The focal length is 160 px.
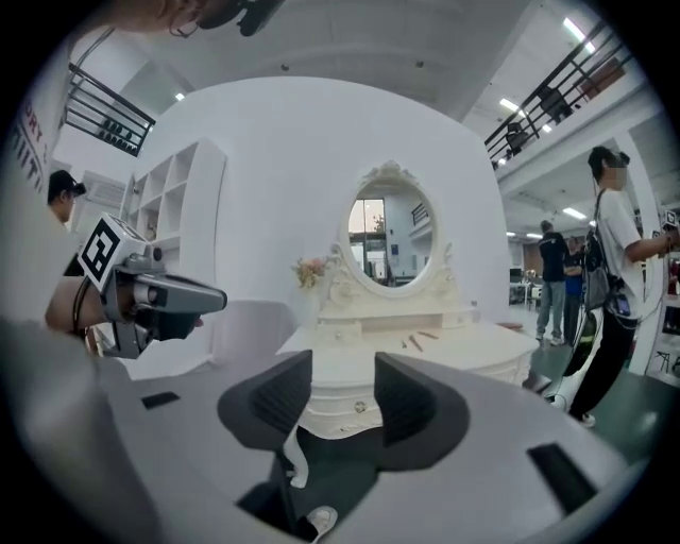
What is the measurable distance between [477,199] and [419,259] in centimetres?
56.3

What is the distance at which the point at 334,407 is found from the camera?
359 mm

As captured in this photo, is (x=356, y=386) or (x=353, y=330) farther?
(x=353, y=330)

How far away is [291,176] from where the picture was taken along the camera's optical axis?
2.724ft

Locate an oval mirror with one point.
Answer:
[388,239]

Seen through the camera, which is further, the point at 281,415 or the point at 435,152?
the point at 435,152

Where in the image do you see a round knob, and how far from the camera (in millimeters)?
[360,407], 353 millimeters

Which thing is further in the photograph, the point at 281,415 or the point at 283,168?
the point at 283,168

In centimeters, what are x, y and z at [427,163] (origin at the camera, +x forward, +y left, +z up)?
(76.2, -50.1, 64.0)

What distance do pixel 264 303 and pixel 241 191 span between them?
2.333ft

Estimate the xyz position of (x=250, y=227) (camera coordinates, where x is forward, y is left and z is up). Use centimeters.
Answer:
(85.1, 53.8, 26.4)

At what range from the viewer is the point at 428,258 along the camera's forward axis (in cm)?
80.5

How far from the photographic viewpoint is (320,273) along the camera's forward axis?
725mm

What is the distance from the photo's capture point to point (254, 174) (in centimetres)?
84.7

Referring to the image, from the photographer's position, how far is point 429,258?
795 mm

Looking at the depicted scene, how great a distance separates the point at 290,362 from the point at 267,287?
0.852m

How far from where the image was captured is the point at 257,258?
846 mm

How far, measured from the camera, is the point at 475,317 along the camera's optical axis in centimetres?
65.6

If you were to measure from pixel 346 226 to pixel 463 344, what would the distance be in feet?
2.329
